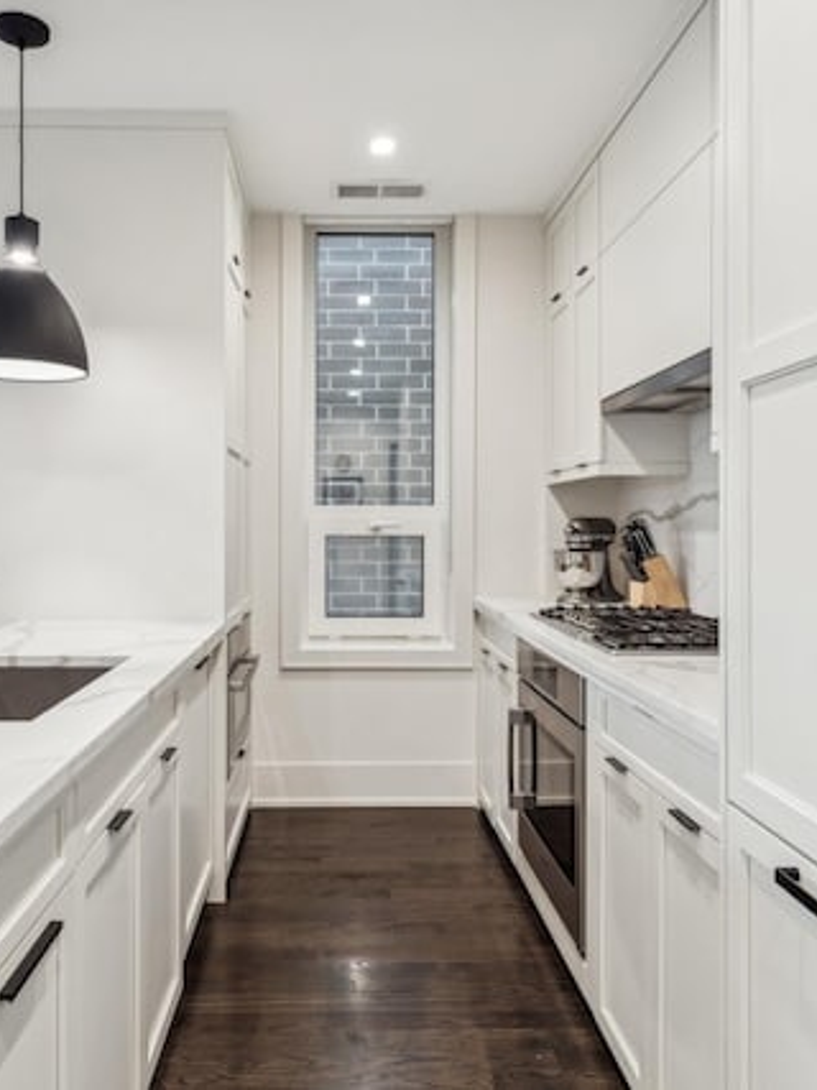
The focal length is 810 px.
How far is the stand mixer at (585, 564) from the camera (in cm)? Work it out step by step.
Edges: (584, 516), (584, 601)
Physical size: about 34.1 cm
Size in the image = 601 - 516 = 85 px
Distance = focal length * physical size / size in the image = 810 * 34.1 / 85 = 325.0 cm
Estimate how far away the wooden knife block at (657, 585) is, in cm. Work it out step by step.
Edges: (628, 584), (683, 584)
Physical size: about 19.6 cm
Size in the image = 683 - 628 = 55 px
Distance = focal length * physical size / size in the image = 810 * 19.6 / 55 = 288.7 cm
